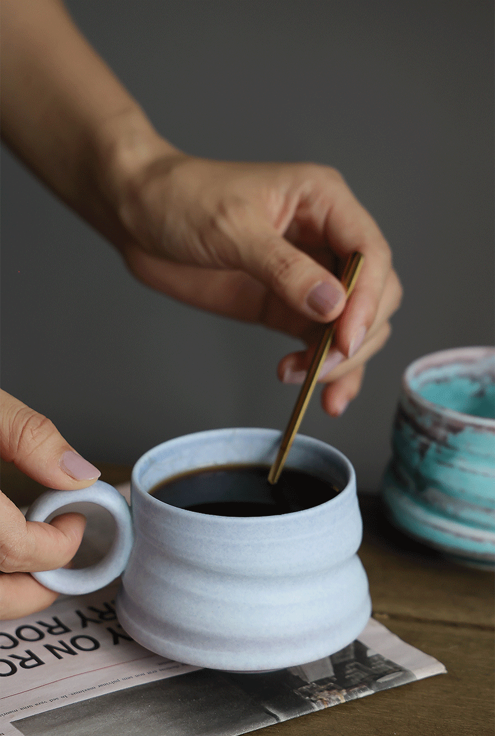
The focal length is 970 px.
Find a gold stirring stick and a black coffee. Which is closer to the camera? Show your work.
Gold stirring stick: at (312, 373), depth ~ 41.8 cm
Black coffee: at (244, 490), depth ~ 38.0 cm
Compare the depths: 38.0 < 41.8
Answer: black coffee
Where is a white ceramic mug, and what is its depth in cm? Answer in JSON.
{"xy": [238, 561], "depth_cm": 32.5}
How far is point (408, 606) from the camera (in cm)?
40.6
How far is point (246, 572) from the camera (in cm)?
32.6
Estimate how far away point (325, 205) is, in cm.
51.4
